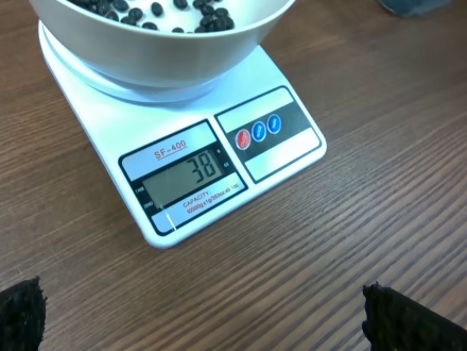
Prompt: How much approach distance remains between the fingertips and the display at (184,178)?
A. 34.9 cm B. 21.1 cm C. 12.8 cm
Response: C

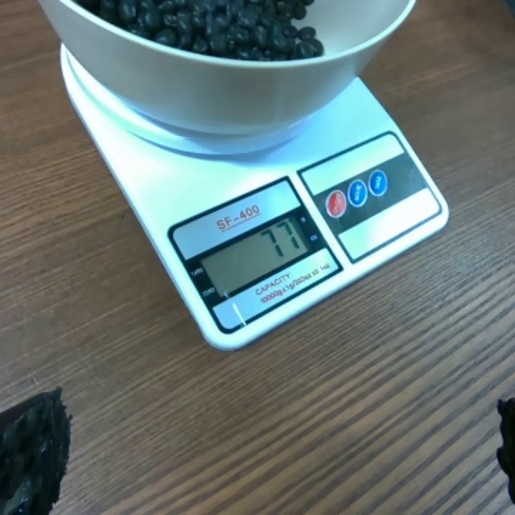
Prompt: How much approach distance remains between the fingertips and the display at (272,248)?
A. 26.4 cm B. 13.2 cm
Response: B

